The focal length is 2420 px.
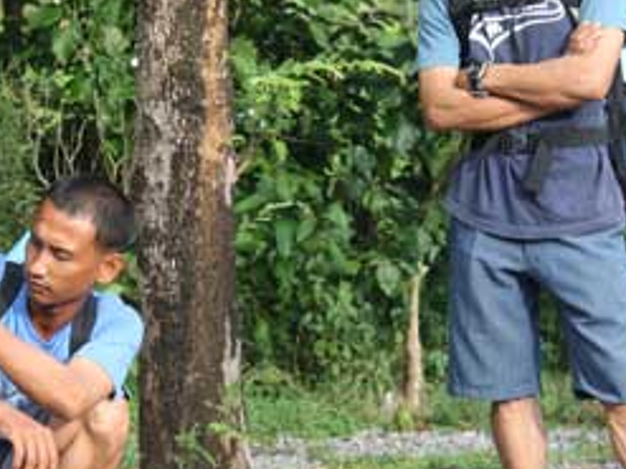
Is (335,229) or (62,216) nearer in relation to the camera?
(62,216)

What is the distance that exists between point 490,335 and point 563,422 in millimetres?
4984

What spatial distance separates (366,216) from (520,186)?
259 inches

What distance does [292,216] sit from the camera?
12.7 meters

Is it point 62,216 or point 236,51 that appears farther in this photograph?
point 236,51

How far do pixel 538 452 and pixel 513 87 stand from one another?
1.05 m

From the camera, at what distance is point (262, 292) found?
1292cm

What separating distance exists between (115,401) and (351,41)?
6937mm

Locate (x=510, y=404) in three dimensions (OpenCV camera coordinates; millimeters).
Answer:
(544, 467, 6660)

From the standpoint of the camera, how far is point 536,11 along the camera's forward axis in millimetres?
6487

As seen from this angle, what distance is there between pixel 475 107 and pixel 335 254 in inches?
242

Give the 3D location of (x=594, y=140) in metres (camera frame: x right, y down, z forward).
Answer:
(0.75, -0.25, 6.45)

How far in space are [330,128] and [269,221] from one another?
62 cm

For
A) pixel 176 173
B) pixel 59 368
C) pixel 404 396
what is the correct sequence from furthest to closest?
pixel 404 396 → pixel 176 173 → pixel 59 368

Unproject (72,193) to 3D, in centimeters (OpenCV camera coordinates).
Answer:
(-59, -10, 595)

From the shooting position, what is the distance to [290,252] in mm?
12559

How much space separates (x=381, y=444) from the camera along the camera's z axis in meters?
10.8

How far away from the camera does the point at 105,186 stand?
6.00m

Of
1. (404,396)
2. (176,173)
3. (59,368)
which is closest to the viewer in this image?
(59,368)

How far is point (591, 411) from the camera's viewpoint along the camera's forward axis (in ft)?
38.1

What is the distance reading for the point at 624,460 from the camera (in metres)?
6.53

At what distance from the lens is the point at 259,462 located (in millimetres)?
10075

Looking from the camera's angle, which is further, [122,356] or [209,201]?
[209,201]
